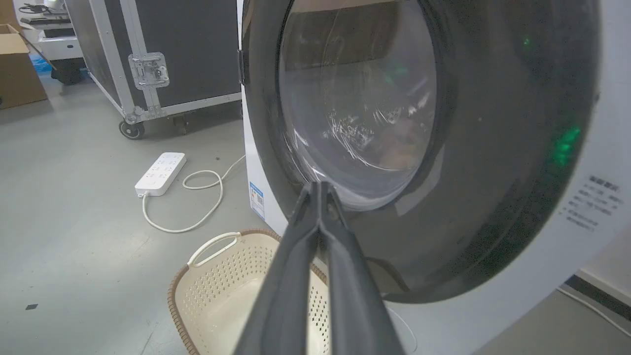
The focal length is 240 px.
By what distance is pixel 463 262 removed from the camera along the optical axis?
238mm

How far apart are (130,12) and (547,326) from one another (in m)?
1.531

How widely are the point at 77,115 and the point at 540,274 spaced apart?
189.1cm

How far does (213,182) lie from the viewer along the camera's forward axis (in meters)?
0.900

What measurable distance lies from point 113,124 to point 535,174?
63.23 inches

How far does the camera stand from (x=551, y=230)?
0.217 metres

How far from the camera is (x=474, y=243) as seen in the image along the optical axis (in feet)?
0.736

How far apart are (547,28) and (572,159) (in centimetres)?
8.9

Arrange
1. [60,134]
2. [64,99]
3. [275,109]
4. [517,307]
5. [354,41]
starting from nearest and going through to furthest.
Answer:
1. [517,307]
2. [354,41]
3. [275,109]
4. [60,134]
5. [64,99]

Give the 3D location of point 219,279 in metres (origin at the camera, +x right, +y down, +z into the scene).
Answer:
(-0.209, 0.231, 0.532)

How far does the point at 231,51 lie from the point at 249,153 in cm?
70.8

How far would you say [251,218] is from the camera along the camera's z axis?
77.0 centimetres

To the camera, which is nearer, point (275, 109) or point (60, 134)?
point (275, 109)

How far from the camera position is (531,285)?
0.806ft

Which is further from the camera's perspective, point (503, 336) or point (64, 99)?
point (64, 99)

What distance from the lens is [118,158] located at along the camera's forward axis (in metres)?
0.977

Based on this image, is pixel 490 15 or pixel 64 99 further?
pixel 64 99

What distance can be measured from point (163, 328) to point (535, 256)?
652mm

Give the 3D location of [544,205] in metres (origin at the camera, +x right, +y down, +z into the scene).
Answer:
(0.179, 0.023, 0.179)

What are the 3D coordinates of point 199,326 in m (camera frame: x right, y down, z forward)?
(-0.232, 0.307, 0.482)

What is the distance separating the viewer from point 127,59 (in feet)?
2.757

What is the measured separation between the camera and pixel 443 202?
0.244m

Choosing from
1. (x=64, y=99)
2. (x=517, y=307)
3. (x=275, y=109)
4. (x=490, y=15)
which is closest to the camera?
(x=490, y=15)
